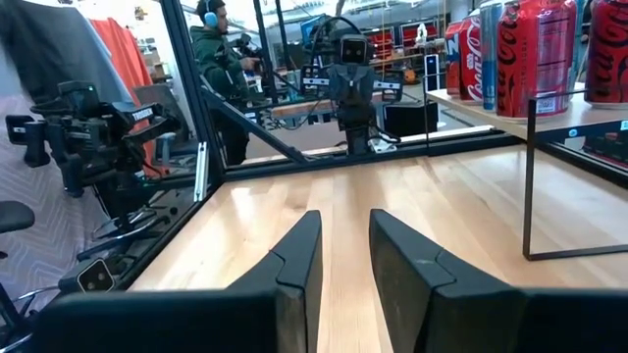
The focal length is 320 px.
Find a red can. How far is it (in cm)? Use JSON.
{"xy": [537, 23], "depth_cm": 29.8}
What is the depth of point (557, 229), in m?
0.397
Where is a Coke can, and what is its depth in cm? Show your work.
Pixel: (452, 33)
Opposite edges: (451, 94), (453, 23)
Size in pixels = √((453 − 451)² + (94 − 23)²) = 71 px
Actual size ≈ 11.1 cm
Distance = focal length × actual size ÷ size in pixels = 320 × 11.1 ÷ 71 = 50.0 cm
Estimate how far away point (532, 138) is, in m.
0.311
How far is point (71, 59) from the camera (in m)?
2.425
